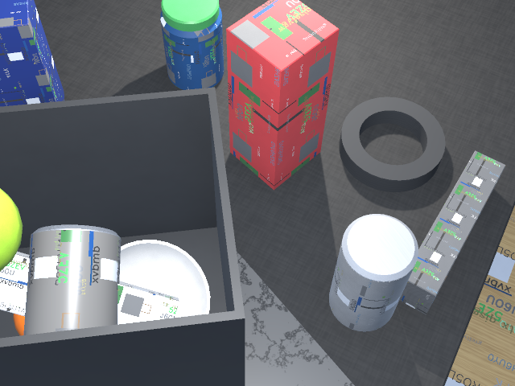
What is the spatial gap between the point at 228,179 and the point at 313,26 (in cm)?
21.4

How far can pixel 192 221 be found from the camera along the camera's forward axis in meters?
0.74

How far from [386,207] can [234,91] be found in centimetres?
21.1

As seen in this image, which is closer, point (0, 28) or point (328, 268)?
point (0, 28)

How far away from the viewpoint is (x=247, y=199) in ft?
2.56

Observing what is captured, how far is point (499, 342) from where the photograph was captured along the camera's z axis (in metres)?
1.57

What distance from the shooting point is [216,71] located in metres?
0.84

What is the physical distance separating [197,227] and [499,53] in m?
0.45

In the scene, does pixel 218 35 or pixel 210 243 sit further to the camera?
pixel 218 35

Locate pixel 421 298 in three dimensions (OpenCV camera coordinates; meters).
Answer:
(0.158, 0.102, 0.690)

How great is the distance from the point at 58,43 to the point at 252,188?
32.5 cm

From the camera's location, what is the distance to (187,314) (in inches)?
26.40

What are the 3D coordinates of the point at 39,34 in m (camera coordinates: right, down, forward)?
(-0.225, -0.164, 0.738)

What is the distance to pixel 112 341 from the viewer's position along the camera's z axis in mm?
474

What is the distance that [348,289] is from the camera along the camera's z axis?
0.64 meters

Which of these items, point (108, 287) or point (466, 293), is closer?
point (108, 287)

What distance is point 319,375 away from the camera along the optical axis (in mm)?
675

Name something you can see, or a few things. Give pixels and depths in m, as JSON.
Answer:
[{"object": "box", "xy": [451, 231], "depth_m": 0.708}, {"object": "jar", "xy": [193, 43], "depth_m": 0.782}]
